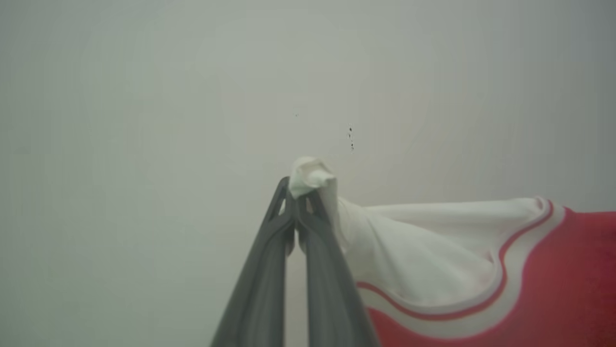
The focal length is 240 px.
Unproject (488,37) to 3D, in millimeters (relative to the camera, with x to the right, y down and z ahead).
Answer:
(348, -245, 436)

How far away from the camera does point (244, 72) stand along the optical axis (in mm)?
420

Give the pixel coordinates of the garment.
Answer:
(432, 250)

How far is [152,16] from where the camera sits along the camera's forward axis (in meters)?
0.401

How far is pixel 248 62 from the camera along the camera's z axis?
422 mm

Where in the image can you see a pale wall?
(192, 96)

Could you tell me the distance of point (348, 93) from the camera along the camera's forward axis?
1.585ft

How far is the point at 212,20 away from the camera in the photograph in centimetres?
41.5

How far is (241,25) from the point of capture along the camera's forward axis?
0.422 meters

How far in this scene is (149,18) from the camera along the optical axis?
400mm

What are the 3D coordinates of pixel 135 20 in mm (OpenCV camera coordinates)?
(-298, -253, 398)

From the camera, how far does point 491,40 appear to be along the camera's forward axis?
0.436 m
